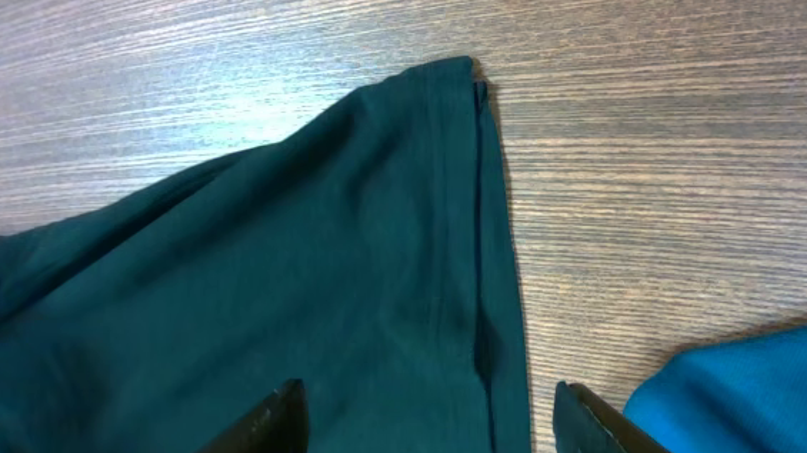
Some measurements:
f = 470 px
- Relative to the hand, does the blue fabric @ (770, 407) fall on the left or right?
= right
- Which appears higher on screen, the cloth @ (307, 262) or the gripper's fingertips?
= The cloth @ (307, 262).
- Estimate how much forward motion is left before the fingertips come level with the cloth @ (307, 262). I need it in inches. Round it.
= 5
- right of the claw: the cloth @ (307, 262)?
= No.
